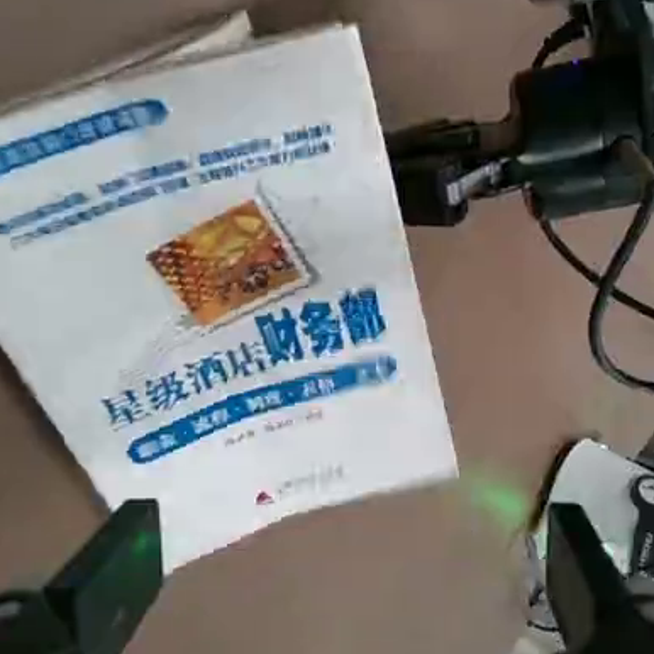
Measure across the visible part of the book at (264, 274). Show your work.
Actual size ≈ 16.3 cm
Endpoints: (8, 359), (403, 229)
Size in the image = √((403 - 8)² + (359 - 229)²) = 416 px
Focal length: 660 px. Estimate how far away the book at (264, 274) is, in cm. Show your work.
Distance = focal length · actual size / size in the image = 660 · 16.3 / 416 = 25.9 cm
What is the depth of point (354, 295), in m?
0.286
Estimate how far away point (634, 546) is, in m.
0.765
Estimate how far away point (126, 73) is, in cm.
22.6
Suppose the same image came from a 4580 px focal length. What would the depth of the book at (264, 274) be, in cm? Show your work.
Distance = focal length · actual size / size in the image = 4580 · 16.3 / 416 = 179.5 cm
